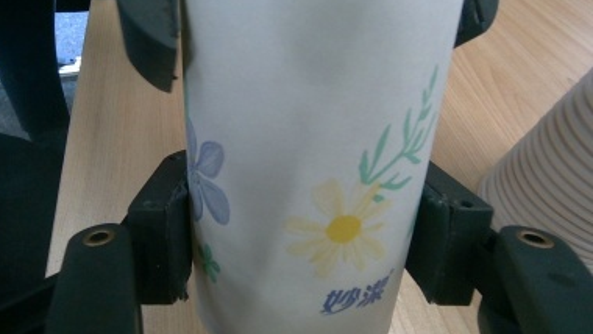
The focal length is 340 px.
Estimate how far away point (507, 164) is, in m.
0.182
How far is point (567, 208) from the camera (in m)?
0.149
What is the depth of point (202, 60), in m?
0.061
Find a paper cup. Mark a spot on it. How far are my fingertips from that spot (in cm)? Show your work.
Where the fingertips would meet: at (288, 178), depth ≈ 11.2 cm
Paper cup: at (319, 44), depth ≈ 5.1 cm
Ahead = object depth - fingertip depth = 5.1 - 11.2 = -6.1 cm
Right of the fingertips ≈ 0.0 cm
Down from the fingertips ≈ -2.5 cm
Straight-line distance = √(ahead² + right² + down²) = √((-6.1)² + 0.0² + (-2.5)²) = 6.6 cm
